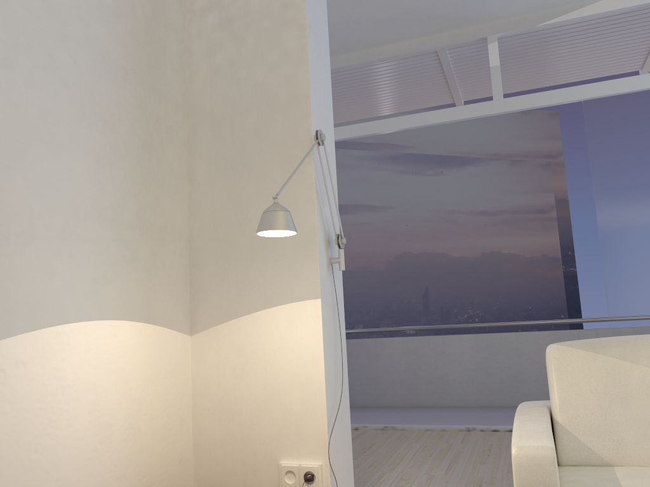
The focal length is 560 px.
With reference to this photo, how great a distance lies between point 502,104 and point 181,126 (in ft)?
10.4

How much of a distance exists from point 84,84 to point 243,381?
150cm

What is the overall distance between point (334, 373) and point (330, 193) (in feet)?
3.00

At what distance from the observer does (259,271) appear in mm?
2755

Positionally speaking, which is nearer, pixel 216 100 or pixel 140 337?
pixel 140 337

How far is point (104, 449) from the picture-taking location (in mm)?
2210

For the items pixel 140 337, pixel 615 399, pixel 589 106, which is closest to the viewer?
pixel 615 399

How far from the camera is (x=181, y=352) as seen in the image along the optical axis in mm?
2756

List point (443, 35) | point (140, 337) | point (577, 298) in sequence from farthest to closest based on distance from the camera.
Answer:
1. point (577, 298)
2. point (443, 35)
3. point (140, 337)

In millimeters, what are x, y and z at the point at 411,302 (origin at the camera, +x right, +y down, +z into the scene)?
(1521, 1050, 9955)

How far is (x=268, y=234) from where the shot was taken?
2.14 meters

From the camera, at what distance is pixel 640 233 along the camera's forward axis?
4536 mm

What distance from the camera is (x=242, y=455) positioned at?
2678 millimetres

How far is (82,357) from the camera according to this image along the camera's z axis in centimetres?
215

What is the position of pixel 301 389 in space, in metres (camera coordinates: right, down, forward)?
(-0.11, 0.68, 2.61)

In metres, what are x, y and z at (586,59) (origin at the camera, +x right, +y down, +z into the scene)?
(2.67, -1.88, 5.74)

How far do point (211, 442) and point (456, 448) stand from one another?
86.1 inches

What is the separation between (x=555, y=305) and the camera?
11.1 m

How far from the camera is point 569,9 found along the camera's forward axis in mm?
4893

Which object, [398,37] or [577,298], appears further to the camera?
[577,298]

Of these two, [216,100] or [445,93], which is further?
[445,93]

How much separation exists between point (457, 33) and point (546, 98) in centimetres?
103

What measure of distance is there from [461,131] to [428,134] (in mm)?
790
